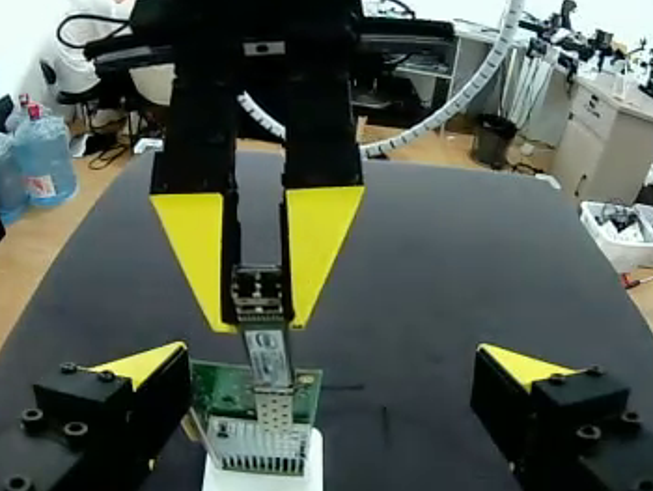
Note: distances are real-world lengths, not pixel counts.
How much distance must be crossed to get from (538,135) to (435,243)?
2216 millimetres

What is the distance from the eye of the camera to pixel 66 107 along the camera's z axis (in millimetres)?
1990

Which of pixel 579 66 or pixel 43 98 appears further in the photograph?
pixel 43 98

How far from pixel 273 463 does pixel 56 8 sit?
2.363 meters

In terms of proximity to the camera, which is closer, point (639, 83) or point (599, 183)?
point (599, 183)

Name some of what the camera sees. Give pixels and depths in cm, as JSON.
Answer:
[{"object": "module", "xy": [258, 299], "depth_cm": 11.8}]

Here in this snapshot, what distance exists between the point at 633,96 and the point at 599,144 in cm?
50.3

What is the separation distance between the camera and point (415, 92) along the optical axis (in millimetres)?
2448

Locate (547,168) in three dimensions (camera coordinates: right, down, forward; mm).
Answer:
(1395, -454, 2163)

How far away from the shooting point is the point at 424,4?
2.267 m

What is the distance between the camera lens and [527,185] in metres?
0.570

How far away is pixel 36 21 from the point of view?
1.619m

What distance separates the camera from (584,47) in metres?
1.480

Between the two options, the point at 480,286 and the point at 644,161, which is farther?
the point at 644,161

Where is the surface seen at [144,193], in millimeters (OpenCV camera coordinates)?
(-236, -64, 467)

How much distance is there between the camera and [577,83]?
1.552m

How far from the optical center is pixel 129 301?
1.118 ft

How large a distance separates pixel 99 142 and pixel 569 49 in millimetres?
2731
